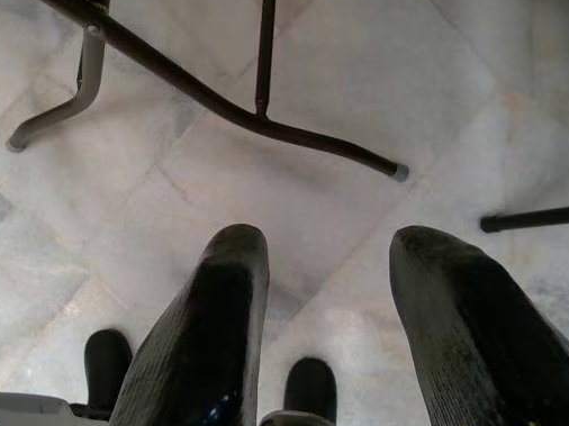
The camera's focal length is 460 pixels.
Operator: How far from the camera would you say point column 75, row 298 is?
Robot: 67.5 cm
Operator: Can you tell how far the grey-white marble floor tiles at pixel column 431, row 73 is from the camera?
Robot: 71.9 cm
Operator: Camera distance of point column 544, row 105?
Robot: 70.1 cm
Operator: between point column 84, row 23 and point column 527, row 234 which is further from camera
Robot: Point column 527, row 234
